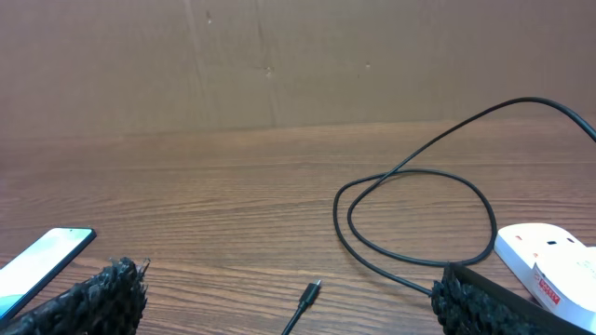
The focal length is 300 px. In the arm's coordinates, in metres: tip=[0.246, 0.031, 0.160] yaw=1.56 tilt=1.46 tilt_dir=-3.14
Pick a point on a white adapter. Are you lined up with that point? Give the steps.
White adapter: pixel (547, 257)
Spot straight below the gripper: below the picture
Offset right in the picture ≈ 0.197 m
Offset up in the picture ≈ 0.114 m
Picture right, in the arm's axes = (cos(yaw), sin(yaw)) = (cos(1.56), sin(1.56)) = (0.011, 1.000)
Picture up, in the arm's axes = (-sin(yaw), cos(yaw)) = (-1.000, 0.011)
Move = offset right × picture right + offset up × picture up = 0.197 × (0.011, 1.000) + 0.114 × (-1.000, 0.011) = (-0.112, 0.198) m
New position = tip + move = (0.246, 0.031) + (-0.112, 0.198) = (0.134, 0.229) m
Distance to move = √((-0.112)² + 0.198²) = 0.227 m
Lined up (within 0.02 m)? 0.227 ≥ 0.02, so no
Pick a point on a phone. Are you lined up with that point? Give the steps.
Phone: pixel (30, 271)
Spot straight below the gripper: below the picture
Offset right in the picture ≈ -0.334 m
Offset up in the picture ≈ 0.172 m
Picture right, in the arm's axes = (cos(yaw), sin(yaw)) = (cos(1.56), sin(1.56)) = (0.011, 1.000)
Picture up, in the arm's axes = (-sin(yaw), cos(yaw)) = (-1.000, 0.011)
Move = offset right × picture right + offset up × picture up = -0.334 × (0.011, 1.000) + 0.172 × (-1.000, 0.011) = (-0.176, -0.332) m
New position = tip + move = (0.246, 0.031) + (-0.176, -0.332) = (0.070, -0.301) m
Distance to move = √((-0.176)² + (-0.332)²) = 0.376 m
Lined up (within 0.02 m)? 0.376 ≥ 0.02, so no
